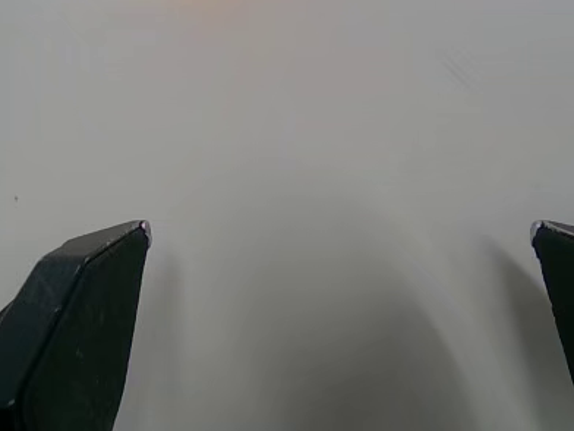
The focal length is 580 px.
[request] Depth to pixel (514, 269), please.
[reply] about 12.6 cm
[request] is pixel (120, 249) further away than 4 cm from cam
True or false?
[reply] true
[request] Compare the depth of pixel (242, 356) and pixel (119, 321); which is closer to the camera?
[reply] pixel (119, 321)
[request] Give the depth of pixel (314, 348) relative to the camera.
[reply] about 11.7 cm
